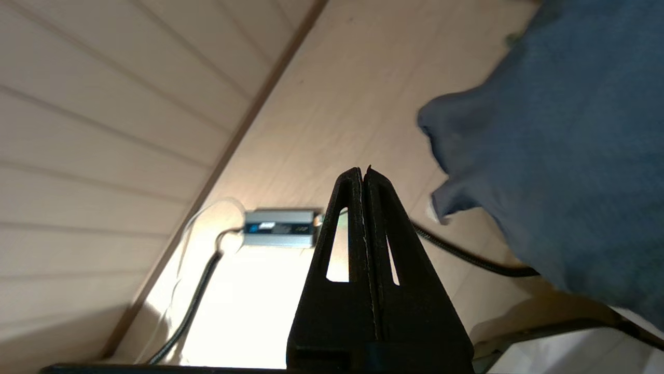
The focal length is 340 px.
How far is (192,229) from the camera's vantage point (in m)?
1.119

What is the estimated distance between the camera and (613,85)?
29.2 centimetres

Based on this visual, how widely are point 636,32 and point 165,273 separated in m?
1.197

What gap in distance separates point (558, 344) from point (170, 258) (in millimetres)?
1053

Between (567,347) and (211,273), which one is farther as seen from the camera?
(211,273)

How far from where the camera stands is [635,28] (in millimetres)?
294

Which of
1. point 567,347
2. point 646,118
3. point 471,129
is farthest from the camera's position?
point 567,347

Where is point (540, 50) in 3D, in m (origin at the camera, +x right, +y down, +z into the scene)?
(0.206, -0.141, 0.332)

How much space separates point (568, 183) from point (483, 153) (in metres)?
0.085

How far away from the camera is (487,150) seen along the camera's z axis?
359mm

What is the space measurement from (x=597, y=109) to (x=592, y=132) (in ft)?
0.067

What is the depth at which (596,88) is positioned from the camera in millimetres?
297

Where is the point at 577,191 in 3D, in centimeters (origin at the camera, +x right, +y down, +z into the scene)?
(21.9, -0.1, 30.0)

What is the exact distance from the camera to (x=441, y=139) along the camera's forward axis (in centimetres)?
45.5

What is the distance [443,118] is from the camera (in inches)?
17.88

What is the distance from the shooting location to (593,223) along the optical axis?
29.6cm

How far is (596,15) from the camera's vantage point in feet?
1.022

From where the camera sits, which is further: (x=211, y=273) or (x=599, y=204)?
(x=211, y=273)

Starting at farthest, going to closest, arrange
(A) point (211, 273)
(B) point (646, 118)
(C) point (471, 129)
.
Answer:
(A) point (211, 273)
(C) point (471, 129)
(B) point (646, 118)

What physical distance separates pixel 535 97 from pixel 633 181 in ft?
0.353

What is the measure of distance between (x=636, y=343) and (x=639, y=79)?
0.484 metres

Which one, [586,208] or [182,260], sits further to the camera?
[182,260]

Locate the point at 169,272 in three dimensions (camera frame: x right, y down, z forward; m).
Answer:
(-0.522, 0.256, 1.084)
